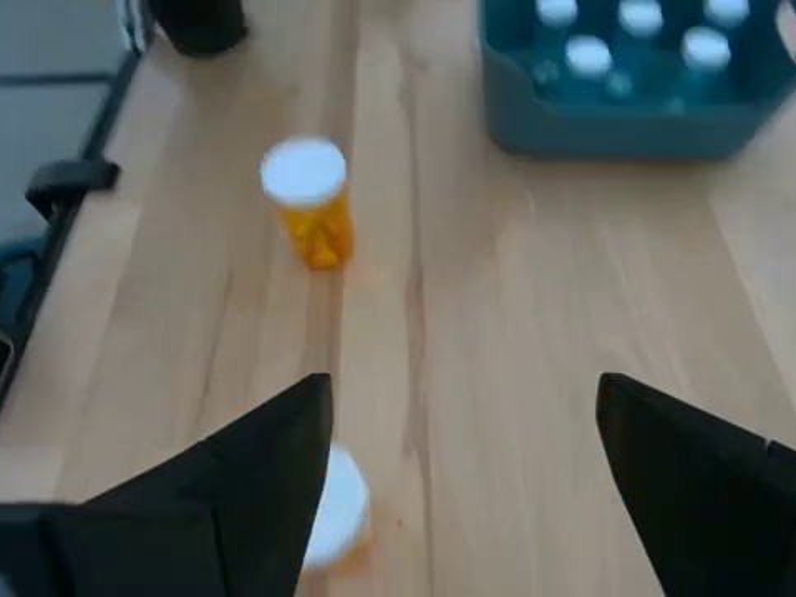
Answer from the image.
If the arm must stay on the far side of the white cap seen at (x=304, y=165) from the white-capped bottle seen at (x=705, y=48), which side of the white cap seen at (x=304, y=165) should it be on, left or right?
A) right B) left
B
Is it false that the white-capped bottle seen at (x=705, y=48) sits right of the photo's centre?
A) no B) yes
A
